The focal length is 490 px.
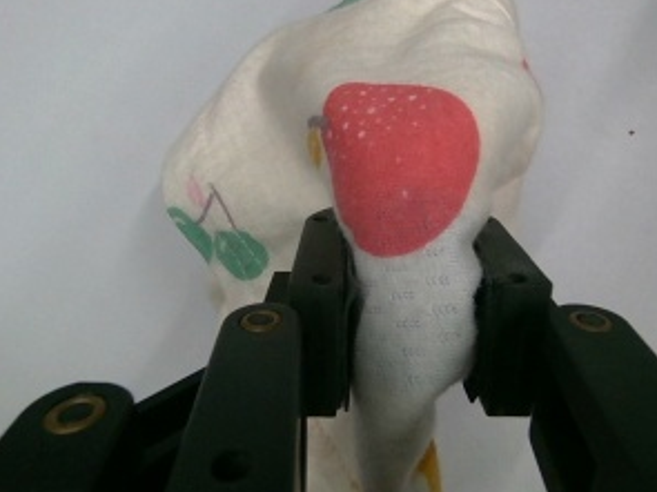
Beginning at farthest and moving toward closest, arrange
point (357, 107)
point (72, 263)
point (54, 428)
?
point (72, 263) > point (357, 107) > point (54, 428)

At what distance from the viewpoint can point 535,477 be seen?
0.488 ft

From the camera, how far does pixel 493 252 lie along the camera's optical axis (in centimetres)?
8.4

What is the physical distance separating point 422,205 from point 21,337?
0.145 metres

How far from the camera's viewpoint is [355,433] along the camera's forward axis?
3.47 inches

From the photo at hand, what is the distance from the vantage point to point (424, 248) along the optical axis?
7.7 centimetres

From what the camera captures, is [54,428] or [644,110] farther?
[644,110]

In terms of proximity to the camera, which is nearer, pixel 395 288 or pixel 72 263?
pixel 395 288

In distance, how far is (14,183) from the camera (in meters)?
0.167

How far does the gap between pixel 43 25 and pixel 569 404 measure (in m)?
0.197

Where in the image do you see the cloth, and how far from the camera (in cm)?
(415,297), 7.8 cm

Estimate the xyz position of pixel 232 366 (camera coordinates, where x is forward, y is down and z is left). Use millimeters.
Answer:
(63, 15, 12)

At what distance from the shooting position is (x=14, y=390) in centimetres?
15.8

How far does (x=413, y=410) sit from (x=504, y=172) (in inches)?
1.83

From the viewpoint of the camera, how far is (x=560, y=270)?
0.516 feet

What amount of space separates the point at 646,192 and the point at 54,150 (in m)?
0.203

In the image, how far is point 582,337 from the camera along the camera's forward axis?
0.067m

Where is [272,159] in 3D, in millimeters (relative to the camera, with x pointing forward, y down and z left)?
(108, -19, 12)
